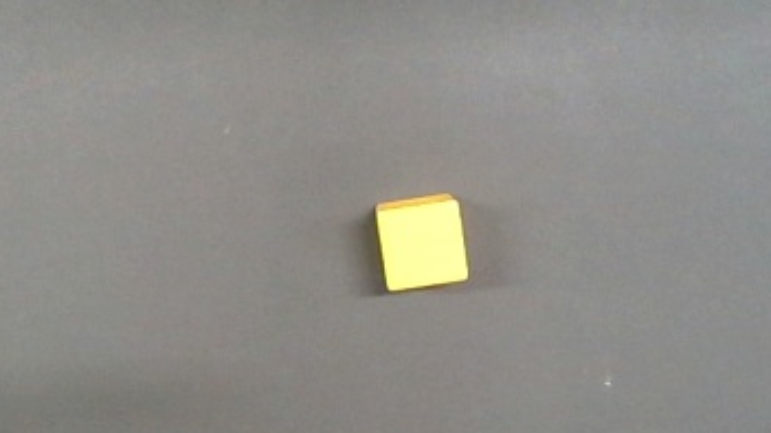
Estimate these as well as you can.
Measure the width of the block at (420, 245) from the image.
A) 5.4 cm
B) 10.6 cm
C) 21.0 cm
A
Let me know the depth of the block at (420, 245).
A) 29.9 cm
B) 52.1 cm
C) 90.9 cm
B
